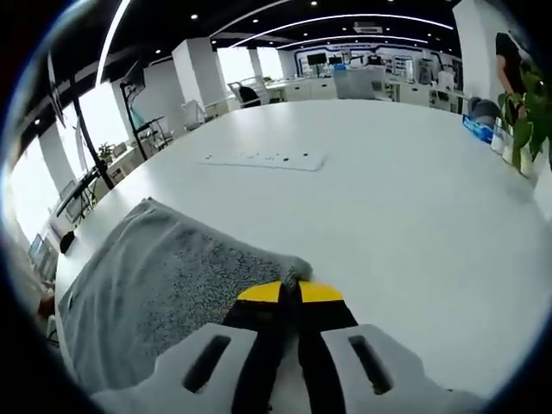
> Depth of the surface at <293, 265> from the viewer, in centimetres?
I'd say 12.3 centimeters.
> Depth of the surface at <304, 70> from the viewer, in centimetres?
I'd say 547.5 centimeters.
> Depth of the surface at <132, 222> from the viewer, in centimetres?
I'd say 22.0 centimeters.
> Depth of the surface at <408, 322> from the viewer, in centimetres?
I'd say 8.3 centimeters.
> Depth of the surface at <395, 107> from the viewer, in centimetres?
I'd say 50.4 centimeters.
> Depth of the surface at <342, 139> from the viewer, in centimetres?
I'd say 32.2 centimeters.
